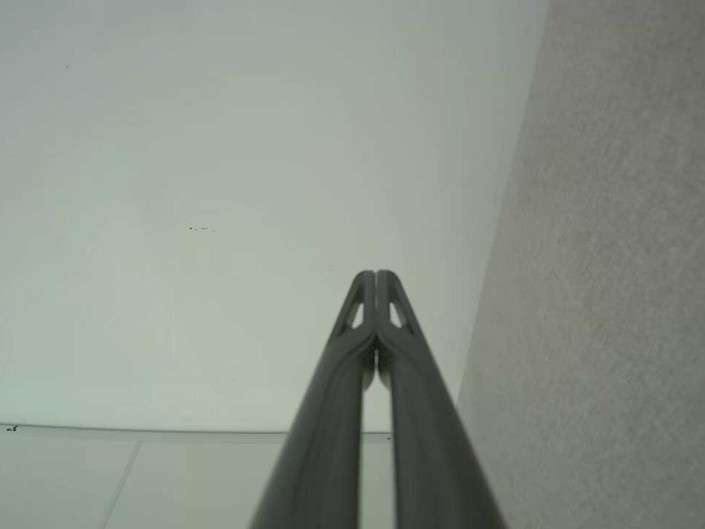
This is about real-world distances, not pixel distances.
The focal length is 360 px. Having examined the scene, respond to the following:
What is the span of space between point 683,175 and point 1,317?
1.208 meters

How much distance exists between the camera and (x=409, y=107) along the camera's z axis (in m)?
0.545

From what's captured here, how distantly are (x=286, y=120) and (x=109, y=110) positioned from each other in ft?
0.920

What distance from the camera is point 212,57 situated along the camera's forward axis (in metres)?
0.526

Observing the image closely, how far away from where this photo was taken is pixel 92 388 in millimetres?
989

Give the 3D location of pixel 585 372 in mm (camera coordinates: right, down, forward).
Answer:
(149, 69, 219)

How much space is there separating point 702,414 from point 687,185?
0.099 meters

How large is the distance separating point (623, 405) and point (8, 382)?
1353 millimetres

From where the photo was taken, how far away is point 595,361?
20.9cm

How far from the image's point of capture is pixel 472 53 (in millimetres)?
496

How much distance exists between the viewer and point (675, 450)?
15.2 cm

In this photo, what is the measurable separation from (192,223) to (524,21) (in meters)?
0.628

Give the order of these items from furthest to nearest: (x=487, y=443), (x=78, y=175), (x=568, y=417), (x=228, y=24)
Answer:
1. (x=78, y=175)
2. (x=228, y=24)
3. (x=487, y=443)
4. (x=568, y=417)

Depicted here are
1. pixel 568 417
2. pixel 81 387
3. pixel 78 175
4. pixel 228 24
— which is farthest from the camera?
pixel 81 387

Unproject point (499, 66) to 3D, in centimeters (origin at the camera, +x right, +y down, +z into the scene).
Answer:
(21.4, -29.0, 50.3)

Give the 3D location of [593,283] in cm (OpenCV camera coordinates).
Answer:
(14.9, 1.2, 21.2)

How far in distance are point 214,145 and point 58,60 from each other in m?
0.249

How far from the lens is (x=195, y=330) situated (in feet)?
2.678

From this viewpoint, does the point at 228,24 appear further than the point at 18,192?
No

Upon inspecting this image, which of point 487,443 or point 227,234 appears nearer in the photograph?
point 487,443

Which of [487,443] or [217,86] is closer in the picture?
[487,443]

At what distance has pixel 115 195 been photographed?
65.0 cm

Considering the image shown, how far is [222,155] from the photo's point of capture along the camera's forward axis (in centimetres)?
60.6
